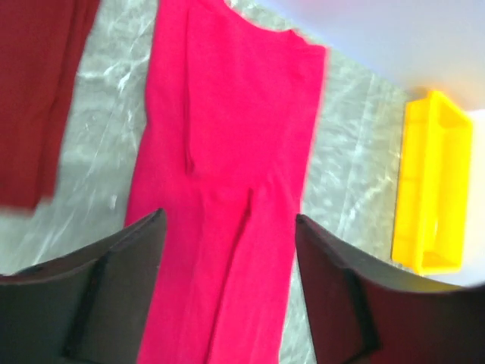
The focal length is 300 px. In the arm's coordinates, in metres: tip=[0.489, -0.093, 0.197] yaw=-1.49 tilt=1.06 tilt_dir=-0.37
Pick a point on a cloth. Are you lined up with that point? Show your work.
Cloth: at (235, 86)
Going straight down, the gripper lands at: (125, 203)
Gap right in the image ≈ 0.120 m
Gap up in the image ≈ 0.138 m
Image right, in the arm's axes = (cos(yaw), sin(yaw)) = (cos(-1.49), sin(-1.49)) = (0.081, -0.997)
Image up, in the arm's axes = (-sin(yaw), cos(yaw)) = (0.997, 0.081)
Move = gap right × image right + gap up × image up = 0.120 × (0.081, -0.997) + 0.138 × (0.997, 0.081) = (0.147, -0.108) m
Target = tip + move = (0.489, -0.093) + (0.147, -0.108) = (0.636, -0.201) m
Distance to move = √(0.147² + (-0.108)²) = 0.182 m
Lined up (within 0.02 m)? 0.182 ≥ 0.02, so no
